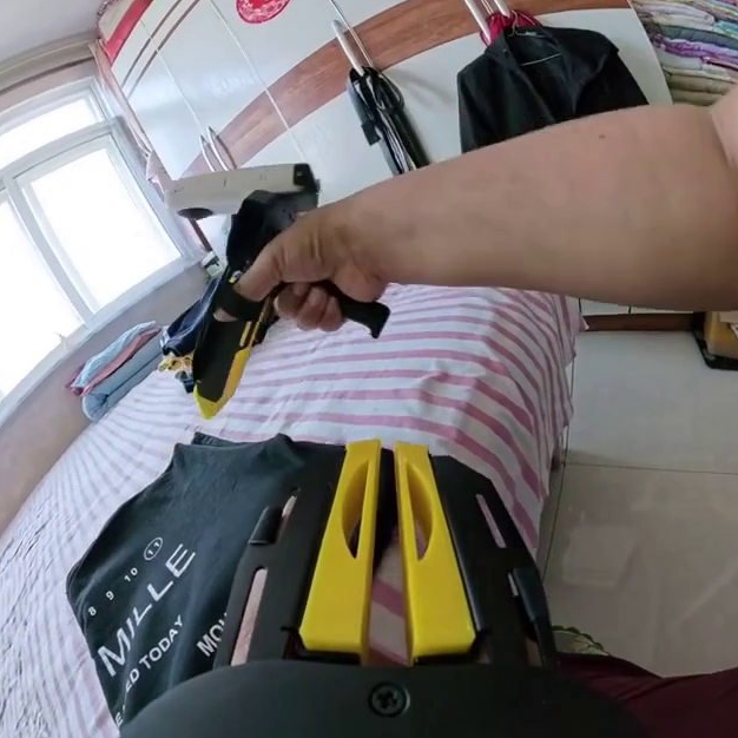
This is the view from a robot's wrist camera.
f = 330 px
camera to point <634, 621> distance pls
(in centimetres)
about 62.0 cm

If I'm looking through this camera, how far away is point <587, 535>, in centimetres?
about 94.2 cm

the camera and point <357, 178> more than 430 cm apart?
no

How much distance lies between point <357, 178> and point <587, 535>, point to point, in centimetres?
about 225.7 cm

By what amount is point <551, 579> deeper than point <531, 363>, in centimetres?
about 29.3 cm

